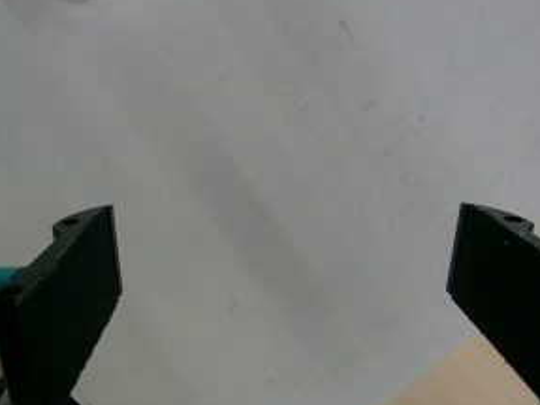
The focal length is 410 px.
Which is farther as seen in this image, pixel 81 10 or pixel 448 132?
pixel 448 132

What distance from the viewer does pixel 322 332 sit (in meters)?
0.228

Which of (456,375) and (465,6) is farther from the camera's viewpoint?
(456,375)

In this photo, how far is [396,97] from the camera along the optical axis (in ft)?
0.734

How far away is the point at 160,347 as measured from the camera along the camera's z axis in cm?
21.6

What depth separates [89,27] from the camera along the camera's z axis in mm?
197

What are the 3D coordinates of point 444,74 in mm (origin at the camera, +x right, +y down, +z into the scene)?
(94, -69, 227)

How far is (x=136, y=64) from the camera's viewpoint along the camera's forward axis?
20.2 centimetres

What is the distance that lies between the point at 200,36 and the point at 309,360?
182mm

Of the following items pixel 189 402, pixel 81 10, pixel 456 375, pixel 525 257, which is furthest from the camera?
pixel 456 375

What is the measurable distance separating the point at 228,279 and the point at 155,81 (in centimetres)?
11.0

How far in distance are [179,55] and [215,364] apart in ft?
0.539

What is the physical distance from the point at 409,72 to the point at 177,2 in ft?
0.415

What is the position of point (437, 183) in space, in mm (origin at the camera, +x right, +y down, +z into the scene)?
(91, -10, 231)

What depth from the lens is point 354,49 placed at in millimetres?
218

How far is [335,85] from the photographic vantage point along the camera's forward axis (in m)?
0.218

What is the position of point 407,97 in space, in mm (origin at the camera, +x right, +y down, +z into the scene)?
(73, -57, 225)

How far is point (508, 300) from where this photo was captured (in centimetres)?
8.6

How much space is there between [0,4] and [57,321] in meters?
0.193

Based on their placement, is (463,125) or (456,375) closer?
(463,125)

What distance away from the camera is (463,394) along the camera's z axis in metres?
0.253

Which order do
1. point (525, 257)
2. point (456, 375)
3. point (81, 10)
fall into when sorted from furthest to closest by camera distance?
1. point (456, 375)
2. point (81, 10)
3. point (525, 257)

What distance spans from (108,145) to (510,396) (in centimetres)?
27.5
